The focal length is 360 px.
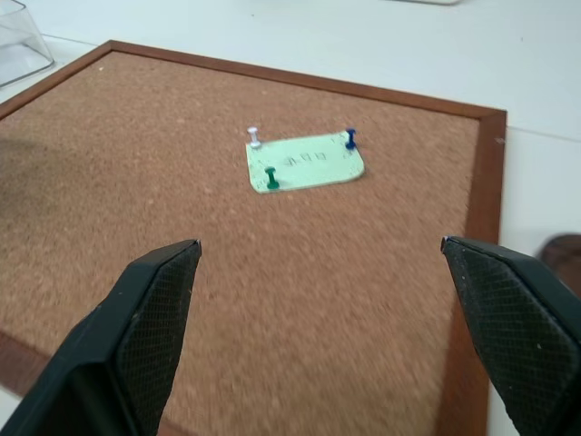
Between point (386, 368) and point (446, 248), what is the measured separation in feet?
0.255

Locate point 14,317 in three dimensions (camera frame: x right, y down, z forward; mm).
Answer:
(-133, 48, 172)

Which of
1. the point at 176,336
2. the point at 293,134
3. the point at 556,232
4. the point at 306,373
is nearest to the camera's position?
the point at 176,336

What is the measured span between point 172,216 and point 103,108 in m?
0.148

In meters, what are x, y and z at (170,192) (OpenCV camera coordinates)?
(-0.073, -0.017, 0.225)

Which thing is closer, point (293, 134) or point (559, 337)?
point (559, 337)

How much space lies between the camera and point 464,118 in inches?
10.55

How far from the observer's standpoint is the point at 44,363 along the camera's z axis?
15.5 cm

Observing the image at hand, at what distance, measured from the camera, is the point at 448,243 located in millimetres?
96

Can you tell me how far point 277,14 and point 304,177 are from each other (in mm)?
305

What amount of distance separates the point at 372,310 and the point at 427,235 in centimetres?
5.7

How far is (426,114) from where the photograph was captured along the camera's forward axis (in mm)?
272

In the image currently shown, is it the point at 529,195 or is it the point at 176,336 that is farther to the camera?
the point at 529,195

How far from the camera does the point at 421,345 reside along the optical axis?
0.157 m

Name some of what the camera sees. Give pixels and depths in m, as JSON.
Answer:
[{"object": "green note", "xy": [306, 163], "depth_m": 0.238}]

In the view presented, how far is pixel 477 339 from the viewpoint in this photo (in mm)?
83

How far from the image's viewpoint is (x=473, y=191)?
21.6 centimetres

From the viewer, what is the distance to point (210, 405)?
144mm
